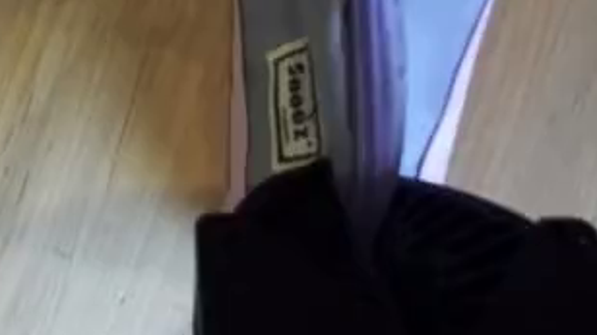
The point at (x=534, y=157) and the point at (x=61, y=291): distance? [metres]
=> 0.184 meters
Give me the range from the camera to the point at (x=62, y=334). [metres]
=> 0.260 meters
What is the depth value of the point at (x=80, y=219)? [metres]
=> 0.265 meters
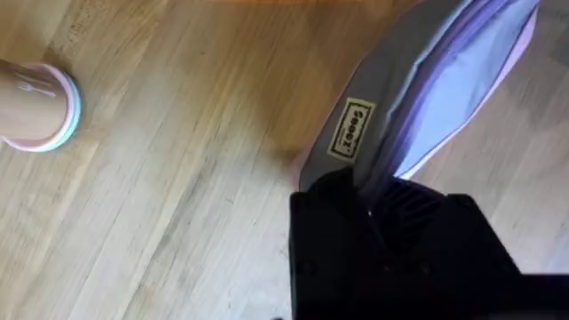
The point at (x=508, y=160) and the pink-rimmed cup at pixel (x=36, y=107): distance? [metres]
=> 0.369 meters
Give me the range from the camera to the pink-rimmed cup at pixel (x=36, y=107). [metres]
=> 0.256 meters
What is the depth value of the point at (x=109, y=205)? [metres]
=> 0.289 meters
